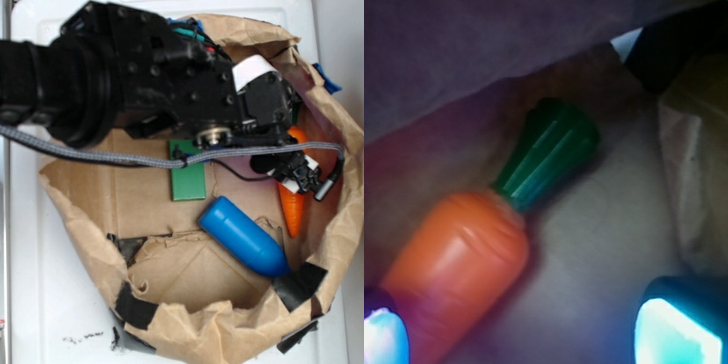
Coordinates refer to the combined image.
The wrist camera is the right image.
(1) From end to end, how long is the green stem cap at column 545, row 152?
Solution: 3.1 cm
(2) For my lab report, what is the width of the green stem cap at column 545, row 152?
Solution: 1.7 cm
